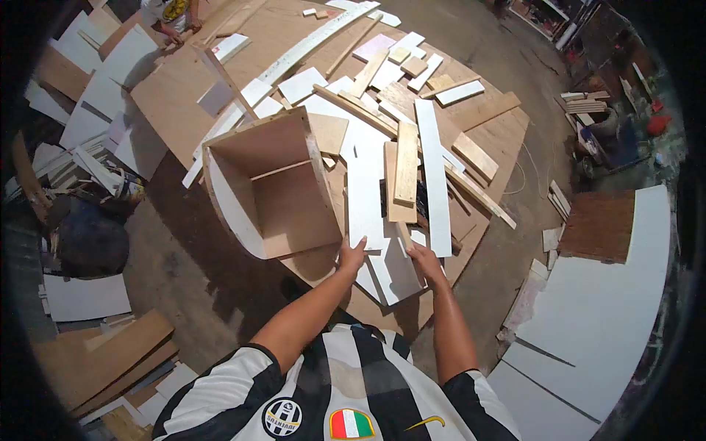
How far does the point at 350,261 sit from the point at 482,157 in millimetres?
625

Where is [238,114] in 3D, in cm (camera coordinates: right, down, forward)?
(-45.3, -39.4, 76.9)

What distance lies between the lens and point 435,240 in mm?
678

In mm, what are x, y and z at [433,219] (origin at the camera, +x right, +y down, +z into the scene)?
(268, 22, 692)

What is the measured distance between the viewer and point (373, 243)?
0.699m

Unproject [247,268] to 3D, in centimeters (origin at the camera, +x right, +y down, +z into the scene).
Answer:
(-72.6, 39.6, 144.3)

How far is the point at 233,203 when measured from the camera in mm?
556

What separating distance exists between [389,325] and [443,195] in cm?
47.3

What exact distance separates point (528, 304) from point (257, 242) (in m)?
1.829

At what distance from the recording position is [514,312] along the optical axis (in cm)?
125.1

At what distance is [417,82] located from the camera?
0.800 metres

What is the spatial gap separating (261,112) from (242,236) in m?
0.442

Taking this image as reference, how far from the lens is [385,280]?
67.4 cm

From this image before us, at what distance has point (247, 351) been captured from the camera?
10.66 inches

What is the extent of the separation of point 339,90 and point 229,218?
2.013 ft

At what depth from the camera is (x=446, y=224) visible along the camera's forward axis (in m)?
0.687

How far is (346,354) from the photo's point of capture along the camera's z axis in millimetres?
373

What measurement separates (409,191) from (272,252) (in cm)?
48.6
